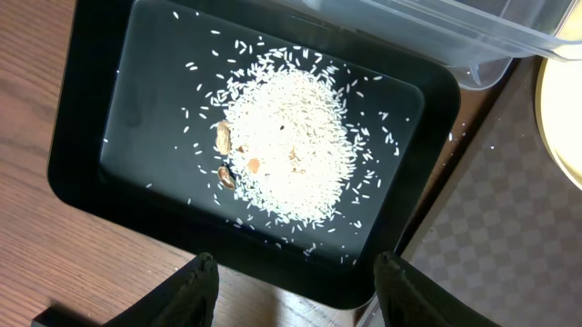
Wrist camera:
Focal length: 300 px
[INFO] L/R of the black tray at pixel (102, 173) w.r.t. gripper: left
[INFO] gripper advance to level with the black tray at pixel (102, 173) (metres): 0.17
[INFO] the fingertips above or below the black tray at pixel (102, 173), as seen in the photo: below
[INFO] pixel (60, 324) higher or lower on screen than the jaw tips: lower
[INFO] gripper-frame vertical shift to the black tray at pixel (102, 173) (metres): down by 0.05
